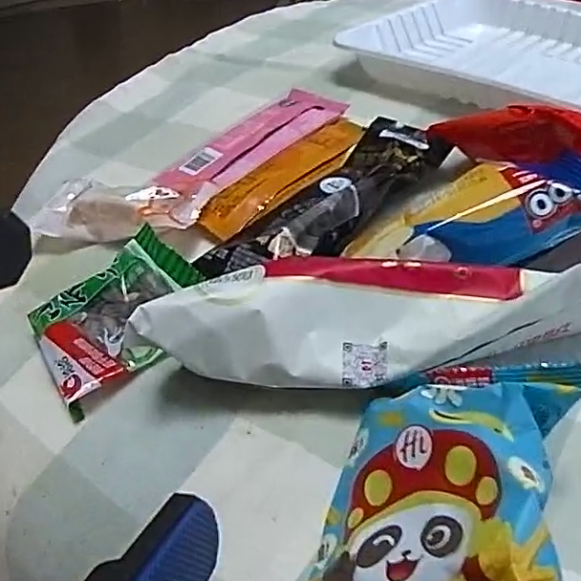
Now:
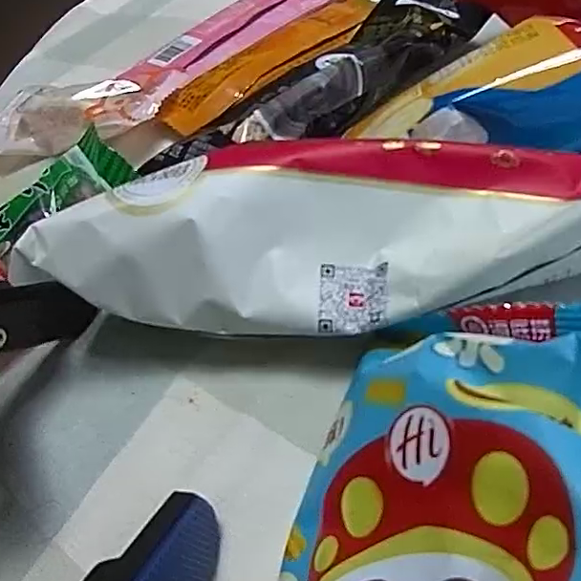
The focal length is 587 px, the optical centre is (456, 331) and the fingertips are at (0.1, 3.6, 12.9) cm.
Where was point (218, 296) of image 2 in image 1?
[275, 362]
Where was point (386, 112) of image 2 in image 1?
[379, 233]
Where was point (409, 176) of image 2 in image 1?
[399, 285]
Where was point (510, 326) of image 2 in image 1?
[465, 380]
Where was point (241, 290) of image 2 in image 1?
[292, 358]
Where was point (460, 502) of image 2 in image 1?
[438, 476]
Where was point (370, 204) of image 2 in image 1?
[374, 303]
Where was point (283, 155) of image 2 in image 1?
[316, 269]
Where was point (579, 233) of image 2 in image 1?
[510, 322]
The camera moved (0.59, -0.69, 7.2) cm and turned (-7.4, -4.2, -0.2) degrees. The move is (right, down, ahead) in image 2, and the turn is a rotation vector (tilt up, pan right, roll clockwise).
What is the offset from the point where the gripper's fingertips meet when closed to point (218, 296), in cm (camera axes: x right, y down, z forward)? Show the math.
Same point in image 1: (275, 362)
Lens distortion: noticeable, but triangulation still works here
Without the rotation = (275, 362) rotated by (7.4, 4.2, 0.2) degrees = (321, 286)
Parallax in x = 321 - 218 = 103 px
Pixels from centre = 321 - 456 = -135 px
Depth = (focal length * move right - pixels from centre * move ahead) / parallax = (587 * 0.59 - (-135) * 7.2) / 103 = (346.33 - (-972)) / 103 = 1318.33 / 103 = 12.8 cm
Right of the camera ≈ -5.5 cm
Down from the camera ≈ -0.8 cm
Offset = (right, down, depth) - fingertips = (-5.5, -0.8, 12.8) - (0.1, 3.6, 12.9) = (-5.6, -4.4, -0.1) cm
Between the fingers? no
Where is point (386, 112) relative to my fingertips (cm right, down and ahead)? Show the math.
Same point in image 1: (379, 233)
Lens distortion: too large to triangulate
Estimated depth ≈ 16.0 cm
Right of the camera ≈ -2.0 cm
Down from the camera ≈ -6.3 cm
Offset = (right, down, depth) - fingertips = (-2.0, -6.3, 16.0) - (0.1, 3.6, 12.9) = (-2.1, -9.9, 3.1) cm
Between the fingers? no
